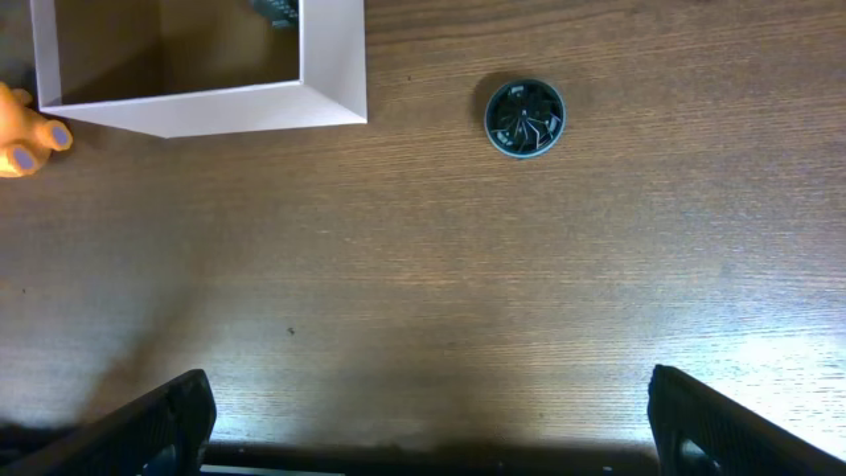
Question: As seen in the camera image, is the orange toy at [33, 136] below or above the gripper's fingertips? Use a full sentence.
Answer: In the camera image, the orange toy at [33, 136] is above the gripper's fingertips.

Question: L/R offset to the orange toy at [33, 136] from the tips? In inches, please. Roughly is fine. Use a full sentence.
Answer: Centering the tool tip on the orange toy at [33, 136] calls for a sideways translation of 13 inches left.

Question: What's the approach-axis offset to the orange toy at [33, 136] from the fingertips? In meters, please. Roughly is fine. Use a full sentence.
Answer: In the gripper's forward direction, the gap from the tips to the orange toy at [33, 136] measures 0.29 meters.

